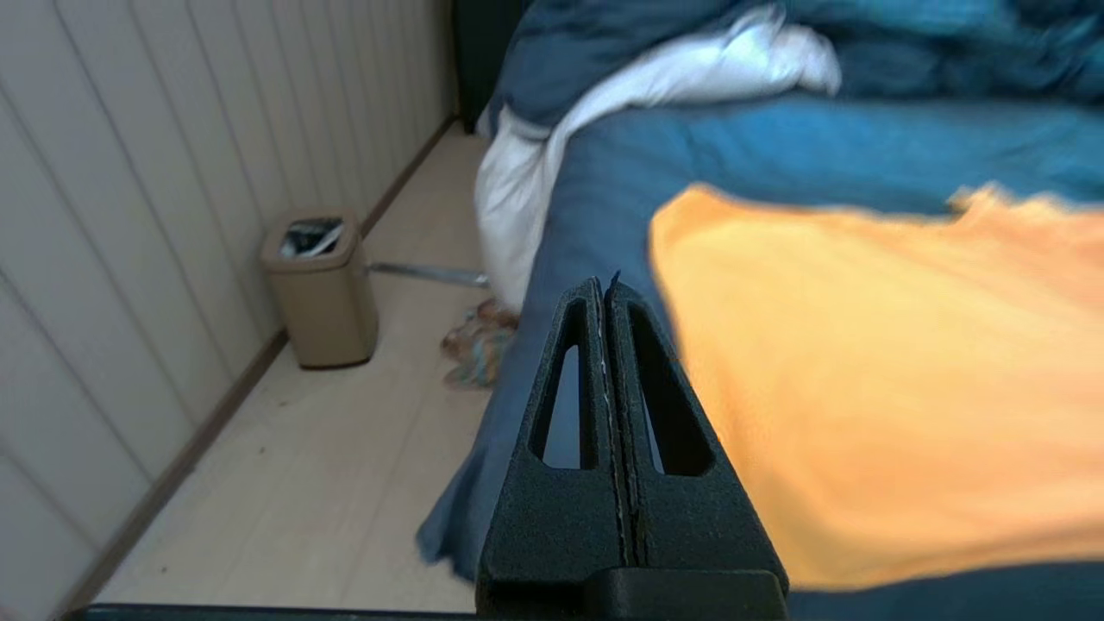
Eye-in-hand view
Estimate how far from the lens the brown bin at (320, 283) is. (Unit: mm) 1038
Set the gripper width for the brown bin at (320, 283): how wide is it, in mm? 162
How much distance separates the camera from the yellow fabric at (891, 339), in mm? 470
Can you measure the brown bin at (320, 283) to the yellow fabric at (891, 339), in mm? 915
